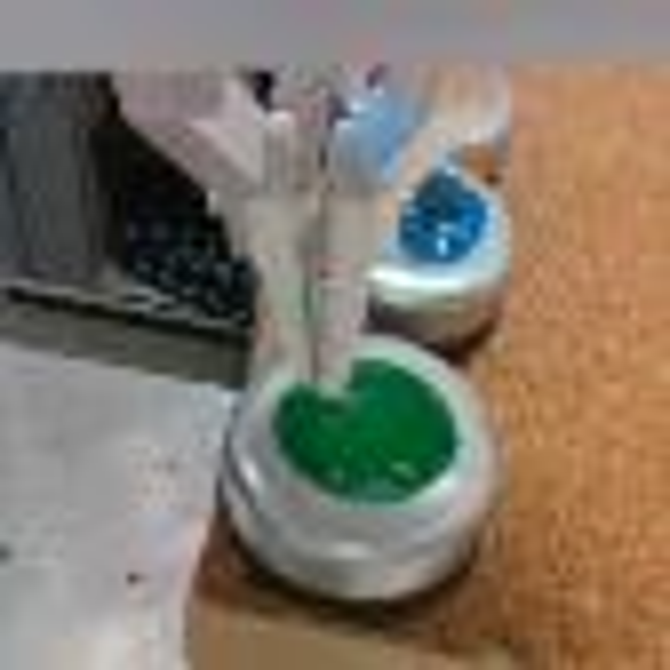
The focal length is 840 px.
the depth at the spot at column 474, row 171 (millimetres)? A rough figure will do.
298 millimetres
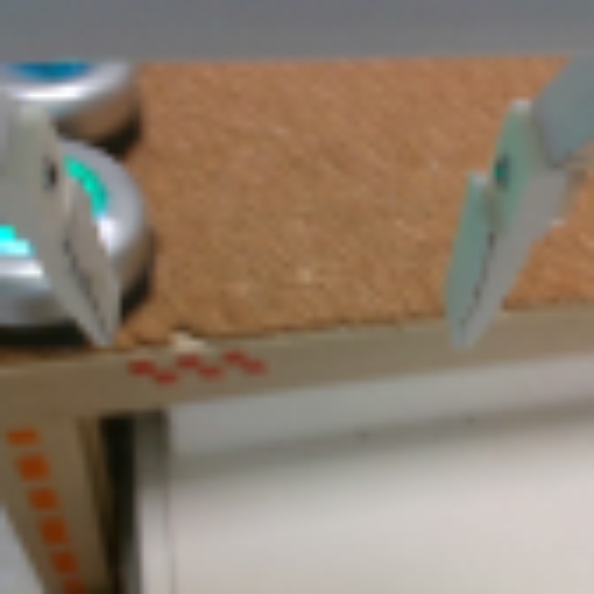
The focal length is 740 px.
the depth at the spot at column 251, row 95 (millimetres)? A rough figure will do.
338 millimetres
